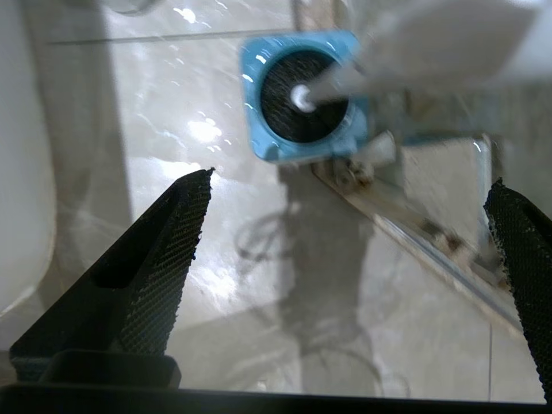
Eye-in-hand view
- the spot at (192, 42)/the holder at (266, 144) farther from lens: the spot at (192, 42)
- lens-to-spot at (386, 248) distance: 52.6cm
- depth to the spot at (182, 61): 46.6cm
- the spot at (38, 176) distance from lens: 46.1cm
